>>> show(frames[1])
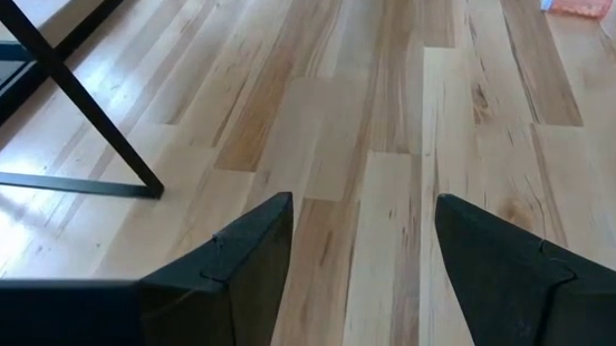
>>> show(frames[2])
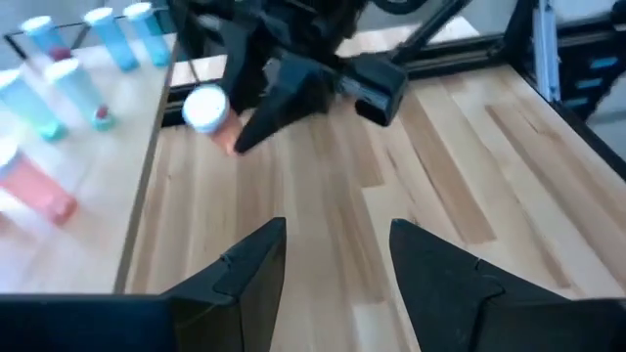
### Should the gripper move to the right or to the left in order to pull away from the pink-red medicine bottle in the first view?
left

